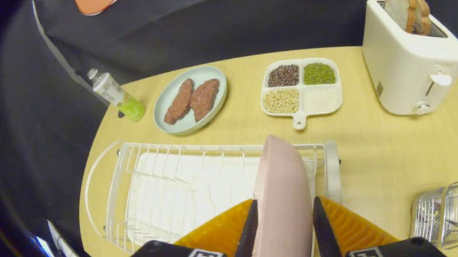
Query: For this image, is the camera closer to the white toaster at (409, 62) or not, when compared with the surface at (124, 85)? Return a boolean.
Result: true
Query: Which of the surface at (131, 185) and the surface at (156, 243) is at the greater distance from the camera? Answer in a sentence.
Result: I think the surface at (131, 185).
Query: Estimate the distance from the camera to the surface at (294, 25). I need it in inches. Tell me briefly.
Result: Estimated at 17.6 in.
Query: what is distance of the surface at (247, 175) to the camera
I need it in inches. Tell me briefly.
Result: Somewhere near 12.5 in.
